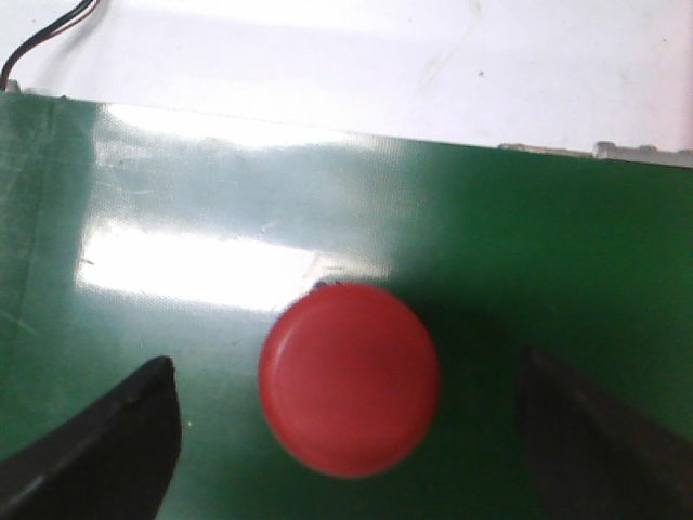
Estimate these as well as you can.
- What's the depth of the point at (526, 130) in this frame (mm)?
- The estimated depth of the point at (526, 130) from the camera is 250 mm.
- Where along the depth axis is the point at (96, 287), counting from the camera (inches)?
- The range from the camera to the point at (96, 287) is 7 in.
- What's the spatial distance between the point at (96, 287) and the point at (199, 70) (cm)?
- The segment joining the point at (96, 287) and the point at (199, 70) has a length of 13 cm.
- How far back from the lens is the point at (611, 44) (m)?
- The z-distance from the camera to the point at (611, 44) is 0.25 m.
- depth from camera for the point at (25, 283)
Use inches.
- Looking through the camera, the point at (25, 283) is about 7 in away.
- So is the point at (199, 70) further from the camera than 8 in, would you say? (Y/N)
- Y
